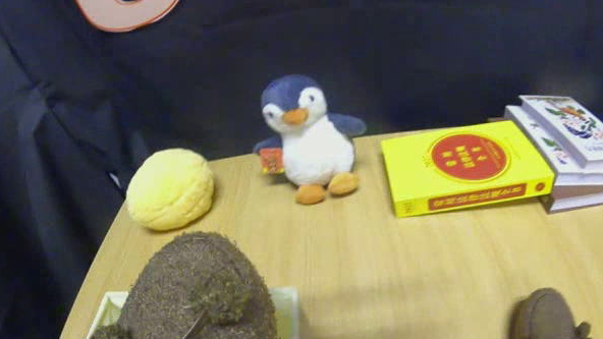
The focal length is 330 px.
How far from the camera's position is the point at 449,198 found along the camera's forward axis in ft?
1.52

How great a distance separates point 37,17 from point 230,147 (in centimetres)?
70.0

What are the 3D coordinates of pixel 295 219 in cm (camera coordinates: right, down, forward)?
(-0.9, 9.3, 53.9)

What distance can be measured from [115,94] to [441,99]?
79.3 centimetres

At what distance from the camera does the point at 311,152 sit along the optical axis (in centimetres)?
53.8

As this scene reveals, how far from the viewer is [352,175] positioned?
1.807 feet

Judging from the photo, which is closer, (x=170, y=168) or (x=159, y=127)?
(x=170, y=168)

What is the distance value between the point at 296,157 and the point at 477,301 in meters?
0.37

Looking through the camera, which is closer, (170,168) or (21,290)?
(170,168)

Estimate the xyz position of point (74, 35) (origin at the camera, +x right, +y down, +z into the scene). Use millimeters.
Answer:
(-540, -426, 639)

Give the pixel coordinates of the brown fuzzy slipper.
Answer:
[190,334]

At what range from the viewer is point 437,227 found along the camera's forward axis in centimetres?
46.6

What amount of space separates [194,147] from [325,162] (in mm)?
470

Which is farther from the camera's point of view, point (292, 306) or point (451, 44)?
point (451, 44)

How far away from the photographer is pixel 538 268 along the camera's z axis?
363mm

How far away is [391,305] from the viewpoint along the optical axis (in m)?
0.38

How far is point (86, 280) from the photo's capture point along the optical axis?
0.49 m

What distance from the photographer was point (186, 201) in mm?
540
